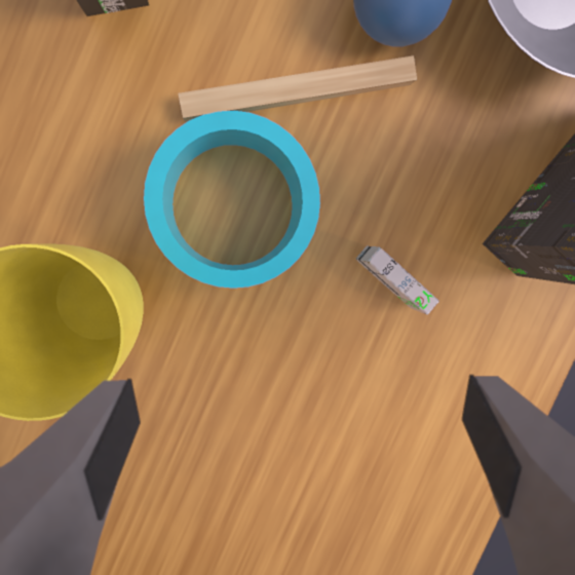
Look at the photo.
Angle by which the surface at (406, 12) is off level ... 47°
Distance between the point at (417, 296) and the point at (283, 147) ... 0.121 meters
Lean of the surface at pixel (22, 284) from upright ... 8°
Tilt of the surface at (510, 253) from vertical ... 0°
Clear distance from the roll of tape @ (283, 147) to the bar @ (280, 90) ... 0.008 meters
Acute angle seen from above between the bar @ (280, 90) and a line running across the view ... 11°
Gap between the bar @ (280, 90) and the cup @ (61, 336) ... 0.093 meters
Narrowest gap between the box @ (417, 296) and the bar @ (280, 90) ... 0.097 meters
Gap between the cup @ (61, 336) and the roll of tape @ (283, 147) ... 0.021 meters
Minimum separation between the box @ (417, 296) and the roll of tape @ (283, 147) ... 0.040 meters
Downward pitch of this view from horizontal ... 81°
